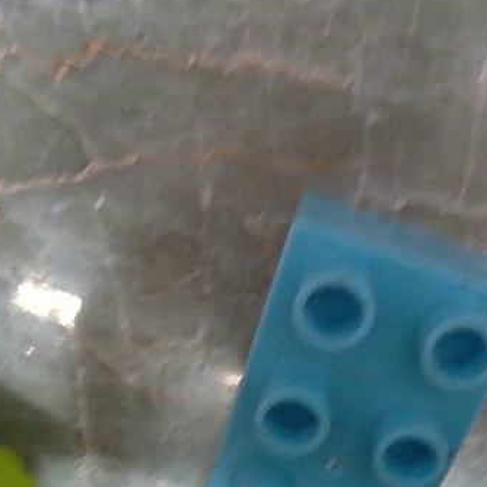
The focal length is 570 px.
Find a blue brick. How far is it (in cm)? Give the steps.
Pixel: (390, 327)
Edge pixels: (238, 395), (448, 466)
Size in the image = √((448 - 238)² + (466 - 395)²) = 222 px
Real size ≈ 2.9 cm
Depth = focal length × real size / size in the image = 570 × 2.9 / 222 = 7.4 cm
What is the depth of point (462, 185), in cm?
8.4
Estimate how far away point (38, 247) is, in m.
0.090
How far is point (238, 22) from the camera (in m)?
0.077
